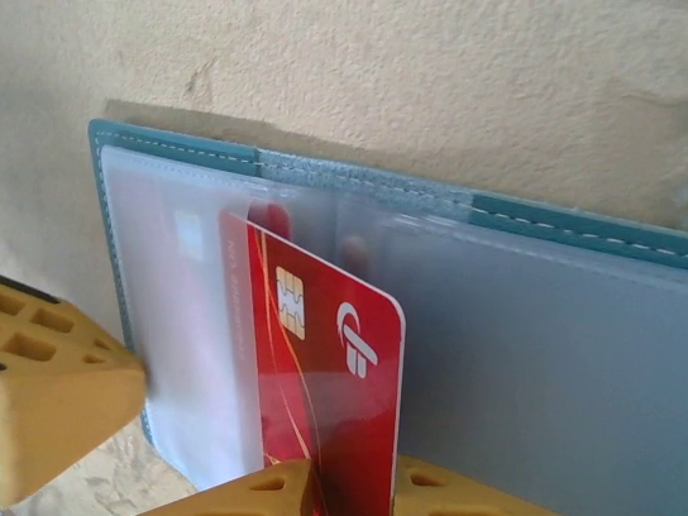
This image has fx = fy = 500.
<question>Okay so which is closer to the fingers, the card holder seen at (602, 380) or the red credit card seen at (324, 380)?</question>
<answer>the red credit card</answer>
